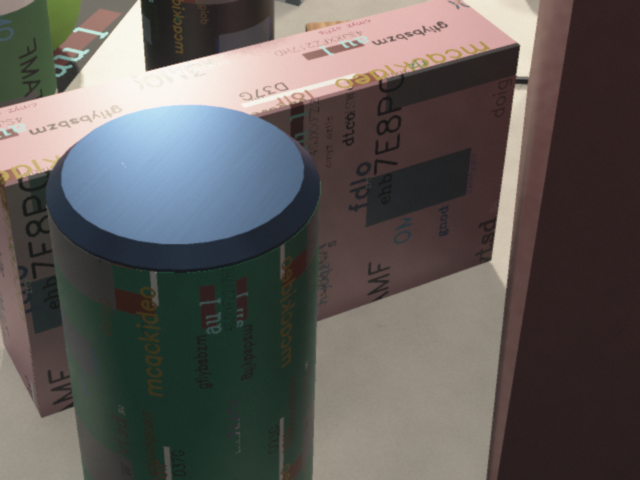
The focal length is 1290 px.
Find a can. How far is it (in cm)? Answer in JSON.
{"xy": [189, 295], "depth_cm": 29.0}
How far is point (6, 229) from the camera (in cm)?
36.9
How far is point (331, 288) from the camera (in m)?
0.442
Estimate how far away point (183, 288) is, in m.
0.289
